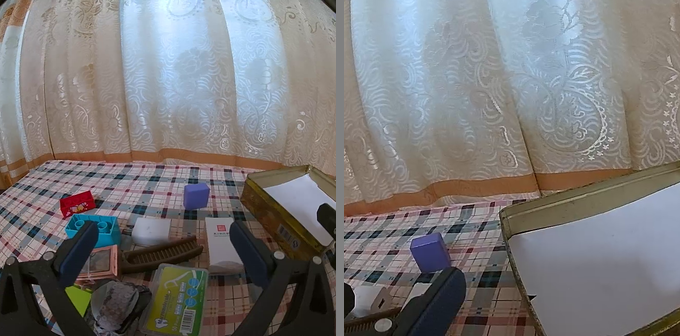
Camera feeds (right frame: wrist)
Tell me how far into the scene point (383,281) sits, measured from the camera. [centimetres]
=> Looks like 28.0 centimetres.
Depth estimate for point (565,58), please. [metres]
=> I'd estimate 0.332 metres.
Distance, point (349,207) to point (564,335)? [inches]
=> About 21.4 inches, straight-line.
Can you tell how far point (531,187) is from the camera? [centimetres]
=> I'd estimate 41.8 centimetres.
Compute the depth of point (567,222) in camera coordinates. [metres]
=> The camera is 0.306 metres from point (567,222).
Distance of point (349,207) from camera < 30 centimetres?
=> no
